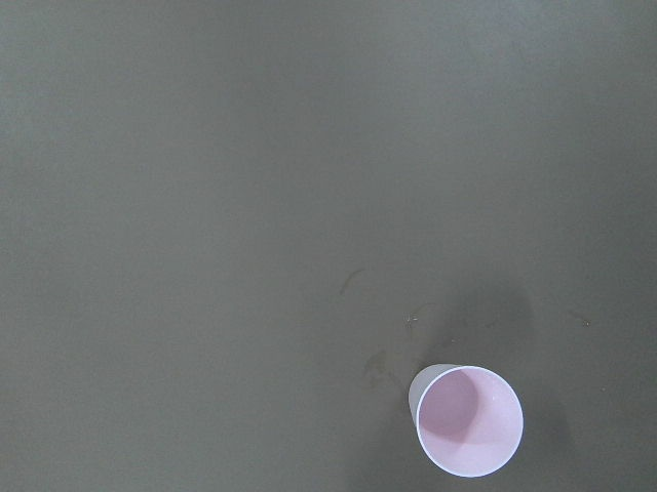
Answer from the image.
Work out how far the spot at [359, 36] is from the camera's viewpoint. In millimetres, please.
Close to 451 mm.
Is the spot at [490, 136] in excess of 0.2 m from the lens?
yes
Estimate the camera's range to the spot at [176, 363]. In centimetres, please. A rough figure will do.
Roughly 41 cm.
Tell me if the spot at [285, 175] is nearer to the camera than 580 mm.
yes
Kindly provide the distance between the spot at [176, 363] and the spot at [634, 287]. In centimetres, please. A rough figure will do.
Approximately 41 cm.
